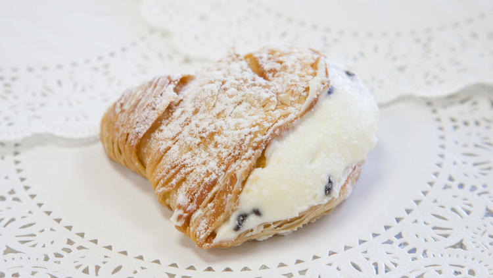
The span of the flaky pastry from edge to edge is 7.4 centimeters.
The camera's distance to the white cream filling comes out to 27.9 centimeters.
Along its longest axis, the white cream filling measures 8.3 centimeters.
The object referred to as the flaky pastry is roughly 10.8 centimeters long.
